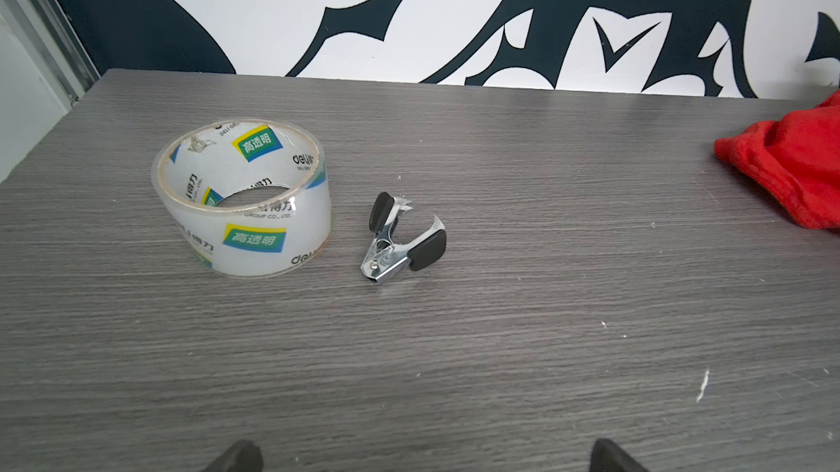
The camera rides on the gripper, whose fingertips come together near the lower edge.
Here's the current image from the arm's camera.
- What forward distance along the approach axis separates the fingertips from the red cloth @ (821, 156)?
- That'd be 248 millimeters.
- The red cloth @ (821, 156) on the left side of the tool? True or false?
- False
